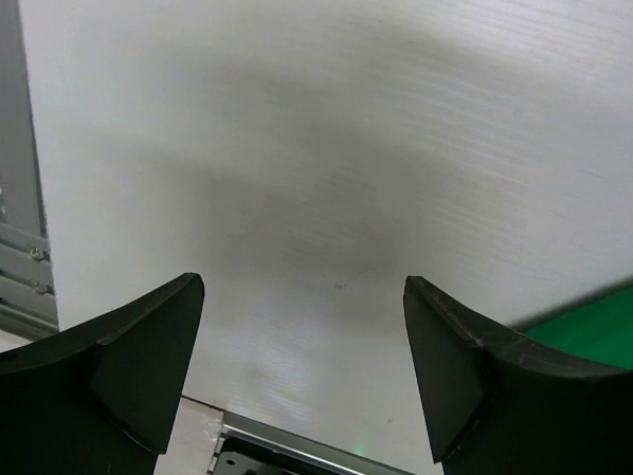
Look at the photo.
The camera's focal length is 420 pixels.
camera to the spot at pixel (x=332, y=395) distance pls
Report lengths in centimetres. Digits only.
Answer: 24.5
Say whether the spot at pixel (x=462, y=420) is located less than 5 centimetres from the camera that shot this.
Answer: no
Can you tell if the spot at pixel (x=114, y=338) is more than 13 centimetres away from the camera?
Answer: no
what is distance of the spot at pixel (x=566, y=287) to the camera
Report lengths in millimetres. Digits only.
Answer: 177
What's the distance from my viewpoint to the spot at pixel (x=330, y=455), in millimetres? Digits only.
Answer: 281
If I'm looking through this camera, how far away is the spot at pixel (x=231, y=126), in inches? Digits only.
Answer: 6.6
